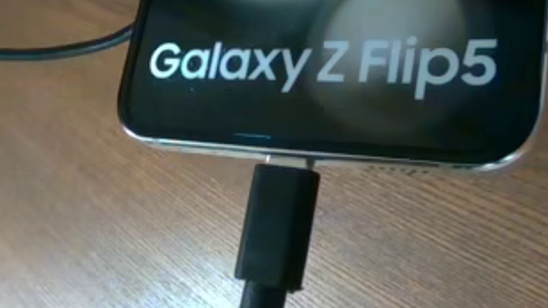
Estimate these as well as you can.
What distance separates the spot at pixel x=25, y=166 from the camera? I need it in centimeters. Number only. 39.9
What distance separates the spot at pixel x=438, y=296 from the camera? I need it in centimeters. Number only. 18.8
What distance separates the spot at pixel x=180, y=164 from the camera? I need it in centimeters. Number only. 28.7
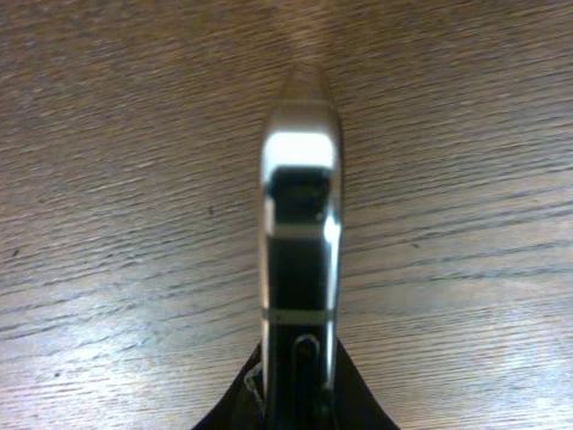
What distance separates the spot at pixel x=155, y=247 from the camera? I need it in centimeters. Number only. 12.9
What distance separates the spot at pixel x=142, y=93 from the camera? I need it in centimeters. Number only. 11.0
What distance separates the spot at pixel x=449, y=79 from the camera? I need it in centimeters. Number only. 10.4
